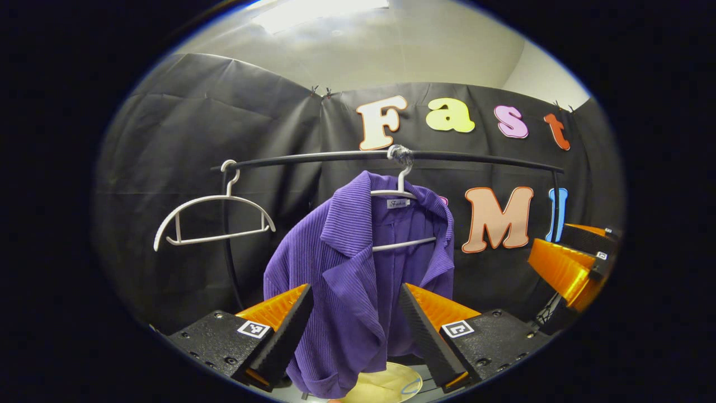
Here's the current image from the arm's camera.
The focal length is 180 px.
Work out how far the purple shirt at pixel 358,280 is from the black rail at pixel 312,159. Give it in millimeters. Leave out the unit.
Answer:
223
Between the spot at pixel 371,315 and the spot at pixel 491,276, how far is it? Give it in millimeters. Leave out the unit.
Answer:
685
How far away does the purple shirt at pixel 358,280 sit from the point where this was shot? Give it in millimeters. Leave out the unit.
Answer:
177
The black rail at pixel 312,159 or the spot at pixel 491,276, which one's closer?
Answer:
black rail at pixel 312,159
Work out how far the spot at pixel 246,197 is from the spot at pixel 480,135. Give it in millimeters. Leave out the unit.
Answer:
955
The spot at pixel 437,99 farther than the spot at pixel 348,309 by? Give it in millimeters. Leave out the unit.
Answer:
467
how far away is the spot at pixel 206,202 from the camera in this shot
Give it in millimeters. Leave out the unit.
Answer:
413
